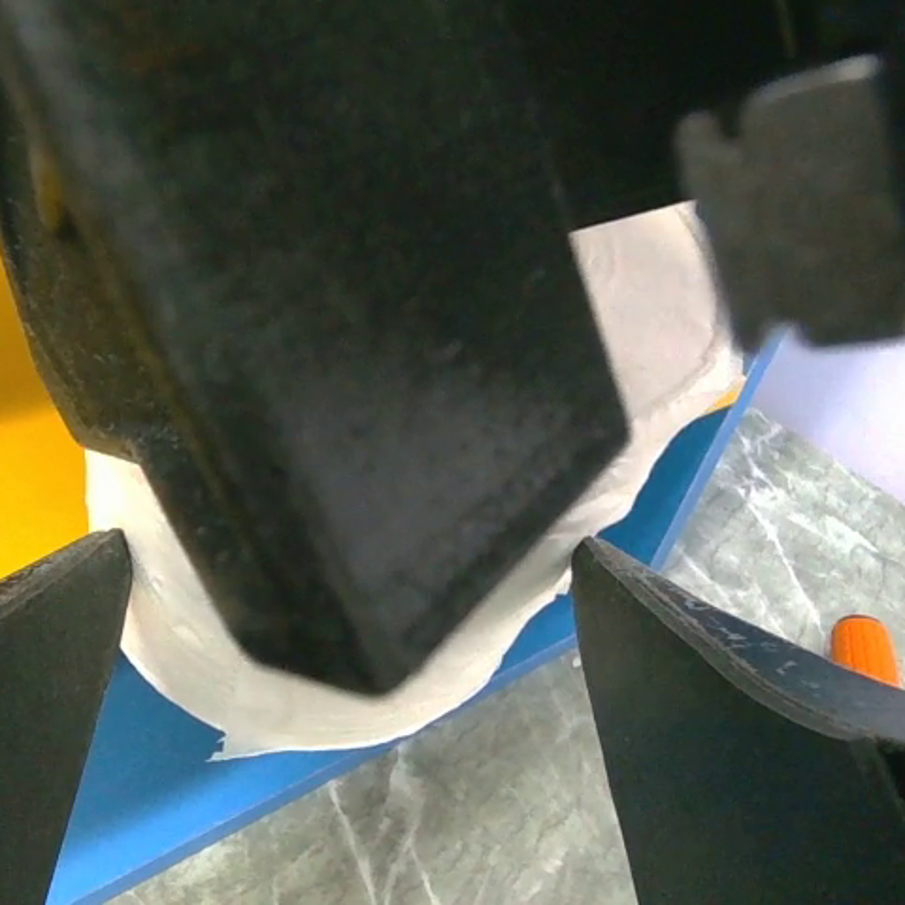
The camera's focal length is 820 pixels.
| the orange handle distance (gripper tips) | 32.0 cm |
